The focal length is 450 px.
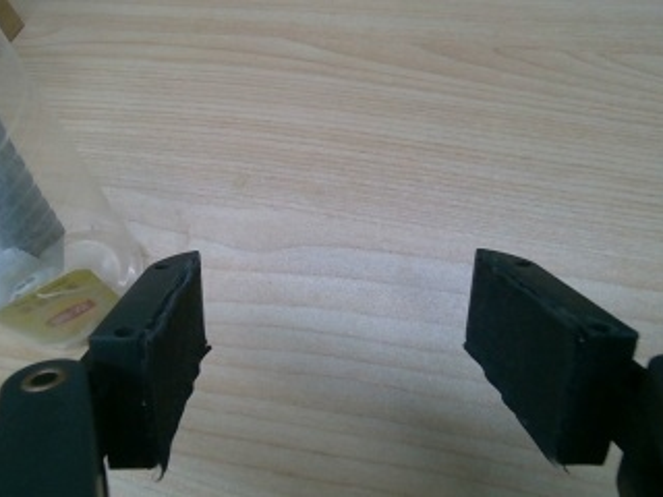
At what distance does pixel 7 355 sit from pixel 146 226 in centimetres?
6.2

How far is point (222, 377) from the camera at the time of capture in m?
0.134

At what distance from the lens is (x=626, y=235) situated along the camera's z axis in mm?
150

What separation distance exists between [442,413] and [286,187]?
0.305 ft

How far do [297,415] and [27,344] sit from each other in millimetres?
94

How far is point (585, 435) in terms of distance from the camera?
0.072 metres

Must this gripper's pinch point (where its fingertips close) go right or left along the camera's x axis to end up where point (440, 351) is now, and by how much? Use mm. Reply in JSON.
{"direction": "right", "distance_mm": 31}

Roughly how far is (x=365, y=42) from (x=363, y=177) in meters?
0.077

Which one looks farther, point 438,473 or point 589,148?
point 589,148

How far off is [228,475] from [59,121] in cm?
17.1

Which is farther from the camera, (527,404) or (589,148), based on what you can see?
(589,148)

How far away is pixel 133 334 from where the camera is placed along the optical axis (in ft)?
0.212

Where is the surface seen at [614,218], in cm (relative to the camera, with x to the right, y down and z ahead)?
(9.2, -1.0, 15.4)

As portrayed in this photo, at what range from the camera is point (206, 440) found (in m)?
0.125

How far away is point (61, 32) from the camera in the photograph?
0.753 feet

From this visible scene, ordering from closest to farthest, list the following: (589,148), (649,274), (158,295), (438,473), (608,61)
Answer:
1. (158,295)
2. (438,473)
3. (649,274)
4. (589,148)
5. (608,61)

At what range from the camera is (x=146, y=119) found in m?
0.191

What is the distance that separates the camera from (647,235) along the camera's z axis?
15.0 cm

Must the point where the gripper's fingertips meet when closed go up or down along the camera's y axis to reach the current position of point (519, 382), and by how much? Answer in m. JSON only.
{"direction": "down", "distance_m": 0.017}

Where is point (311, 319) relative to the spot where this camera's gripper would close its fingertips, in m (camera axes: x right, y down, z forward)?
(-0.007, 0.016, 0.029)

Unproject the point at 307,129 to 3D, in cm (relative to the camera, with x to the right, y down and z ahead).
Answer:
(-1.0, -4.8, 18.2)

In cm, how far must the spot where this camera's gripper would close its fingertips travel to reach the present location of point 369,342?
3.5

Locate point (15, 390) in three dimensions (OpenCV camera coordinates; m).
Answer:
(-0.043, 0.019, 0.058)

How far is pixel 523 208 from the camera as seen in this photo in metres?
0.158

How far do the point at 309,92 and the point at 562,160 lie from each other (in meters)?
0.102

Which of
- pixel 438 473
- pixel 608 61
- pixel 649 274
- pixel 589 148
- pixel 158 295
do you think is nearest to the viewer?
pixel 158 295

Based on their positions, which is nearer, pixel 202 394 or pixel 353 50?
pixel 202 394
